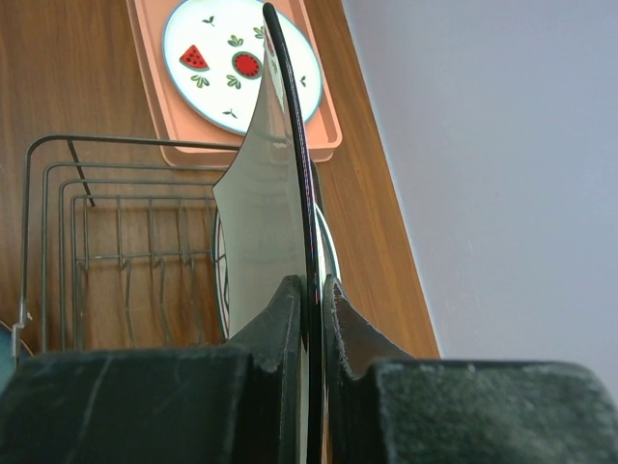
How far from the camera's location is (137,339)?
389 millimetres

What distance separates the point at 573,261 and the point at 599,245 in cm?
3.0

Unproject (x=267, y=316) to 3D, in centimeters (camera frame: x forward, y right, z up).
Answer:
(10.1, -1.3, -2.1)

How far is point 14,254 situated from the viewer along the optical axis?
0.357 metres

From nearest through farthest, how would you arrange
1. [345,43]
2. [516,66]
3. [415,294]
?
[516,66] < [415,294] < [345,43]

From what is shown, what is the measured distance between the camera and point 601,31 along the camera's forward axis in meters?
0.338

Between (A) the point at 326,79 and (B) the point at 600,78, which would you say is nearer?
(B) the point at 600,78

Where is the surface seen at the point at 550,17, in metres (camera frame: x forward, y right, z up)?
(0.371, 0.232, 0.218)

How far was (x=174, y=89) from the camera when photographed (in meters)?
0.440

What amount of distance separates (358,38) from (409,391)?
0.679 m

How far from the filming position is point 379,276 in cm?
54.2

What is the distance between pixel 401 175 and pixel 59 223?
1.463 ft

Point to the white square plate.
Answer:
[259,222]

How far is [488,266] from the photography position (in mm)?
475

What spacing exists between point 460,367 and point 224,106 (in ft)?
1.548

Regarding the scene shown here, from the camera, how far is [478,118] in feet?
1.497

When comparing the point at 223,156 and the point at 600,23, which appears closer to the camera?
the point at 600,23

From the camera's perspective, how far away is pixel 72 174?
1.294 feet
